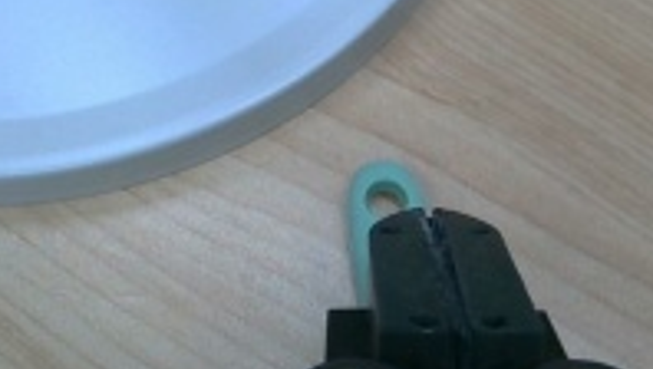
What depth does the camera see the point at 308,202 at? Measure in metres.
0.143
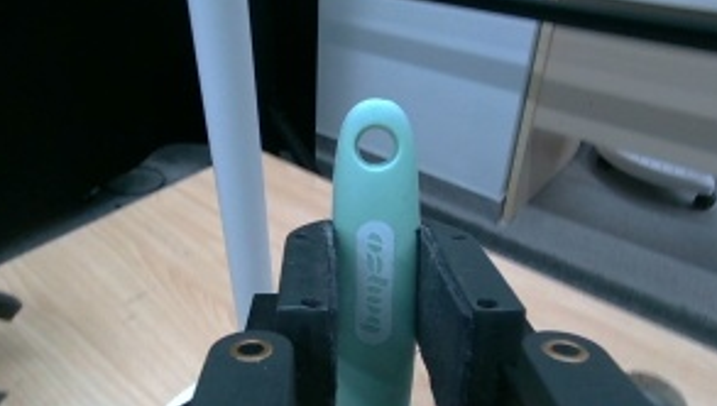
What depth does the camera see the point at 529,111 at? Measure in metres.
1.505
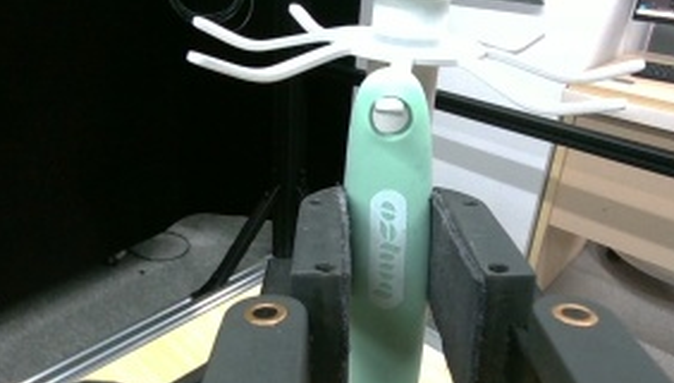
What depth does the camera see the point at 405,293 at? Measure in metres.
0.115
